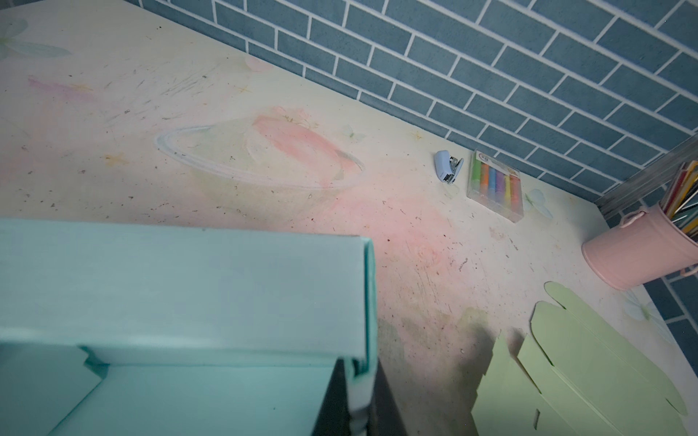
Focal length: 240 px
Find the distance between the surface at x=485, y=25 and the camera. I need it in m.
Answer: That's 0.421 m.
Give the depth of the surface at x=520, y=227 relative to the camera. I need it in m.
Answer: Roughly 0.436 m from the viewpoint.
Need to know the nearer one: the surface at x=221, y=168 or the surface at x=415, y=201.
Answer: The closer one is the surface at x=221, y=168.
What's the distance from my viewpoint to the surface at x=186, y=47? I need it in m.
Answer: Somewhere near 0.441 m.
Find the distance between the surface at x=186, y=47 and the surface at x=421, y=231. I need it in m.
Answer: It comes to 0.511 m.
